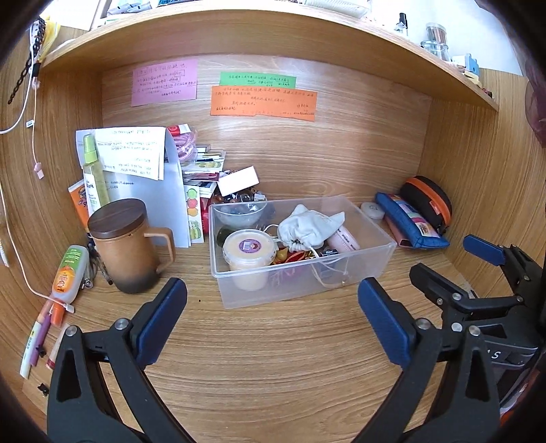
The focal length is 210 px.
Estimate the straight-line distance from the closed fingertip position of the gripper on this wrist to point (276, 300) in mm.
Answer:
153

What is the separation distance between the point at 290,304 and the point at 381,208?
34.5cm

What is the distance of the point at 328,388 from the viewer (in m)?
0.164

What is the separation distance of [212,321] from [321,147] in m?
0.383

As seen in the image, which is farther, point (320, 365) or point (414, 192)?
point (414, 192)

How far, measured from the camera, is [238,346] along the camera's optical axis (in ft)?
0.678

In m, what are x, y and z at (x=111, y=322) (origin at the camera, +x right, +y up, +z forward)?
(-0.217, -0.137, 0.194)

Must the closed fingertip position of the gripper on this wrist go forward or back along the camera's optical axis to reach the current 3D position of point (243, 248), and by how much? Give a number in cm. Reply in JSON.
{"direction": "forward", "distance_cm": 13.2}

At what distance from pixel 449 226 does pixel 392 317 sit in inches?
17.94

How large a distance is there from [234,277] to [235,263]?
0.028m

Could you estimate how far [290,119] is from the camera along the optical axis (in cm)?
38.3

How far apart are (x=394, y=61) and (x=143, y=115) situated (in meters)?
0.493

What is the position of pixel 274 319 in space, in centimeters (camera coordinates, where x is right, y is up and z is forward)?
(0.3, -12.5, 24.4)

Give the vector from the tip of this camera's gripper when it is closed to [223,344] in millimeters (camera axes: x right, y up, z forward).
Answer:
(-57, -108, 77)

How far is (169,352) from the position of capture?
0.606ft

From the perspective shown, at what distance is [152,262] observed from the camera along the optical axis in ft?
0.822

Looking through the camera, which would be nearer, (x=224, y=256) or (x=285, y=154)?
(x=224, y=256)

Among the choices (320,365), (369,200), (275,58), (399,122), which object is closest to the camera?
(320,365)

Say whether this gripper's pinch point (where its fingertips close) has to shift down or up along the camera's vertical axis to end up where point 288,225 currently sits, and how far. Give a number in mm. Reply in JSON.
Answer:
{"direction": "up", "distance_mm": 27}

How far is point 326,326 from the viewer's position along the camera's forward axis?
23.7 centimetres

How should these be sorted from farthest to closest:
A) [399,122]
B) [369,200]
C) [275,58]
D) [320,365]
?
[369,200] → [399,122] → [275,58] → [320,365]

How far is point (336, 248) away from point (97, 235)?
0.335 metres

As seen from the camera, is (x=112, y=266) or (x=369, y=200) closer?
(x=112, y=266)

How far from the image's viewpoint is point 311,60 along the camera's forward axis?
0.311 metres

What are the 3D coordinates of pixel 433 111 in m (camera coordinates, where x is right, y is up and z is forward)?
(0.407, 0.277, 0.359)

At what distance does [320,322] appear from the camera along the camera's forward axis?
243mm

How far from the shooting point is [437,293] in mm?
97
